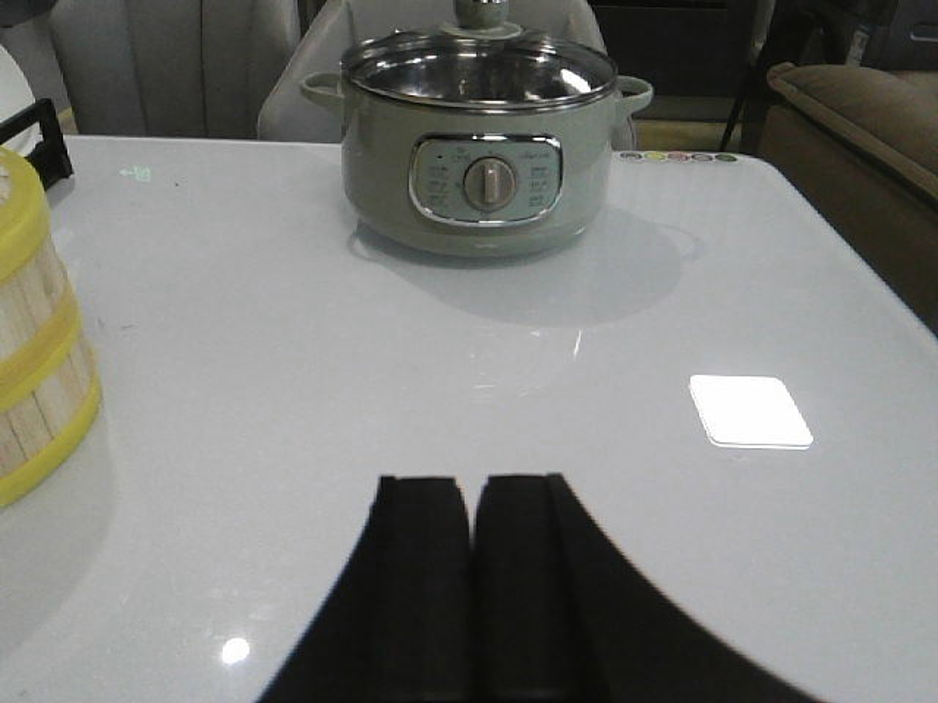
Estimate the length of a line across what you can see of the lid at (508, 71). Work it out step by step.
True span ≈ 22.9 cm
Edges: (343, 71), (616, 71)
Span in the image = 616 - 343 = 273 px
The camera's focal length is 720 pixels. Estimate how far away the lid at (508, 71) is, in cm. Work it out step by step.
Depth = focal length * true span / span in the image = 720 * 22.9 / 273 = 60.4 cm
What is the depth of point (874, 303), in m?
0.593
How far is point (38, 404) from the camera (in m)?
0.392
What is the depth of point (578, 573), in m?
0.089
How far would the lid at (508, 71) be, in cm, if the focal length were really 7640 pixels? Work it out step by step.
Depth = focal length * true span / span in the image = 7640 * 22.9 / 273 = 640.9 cm
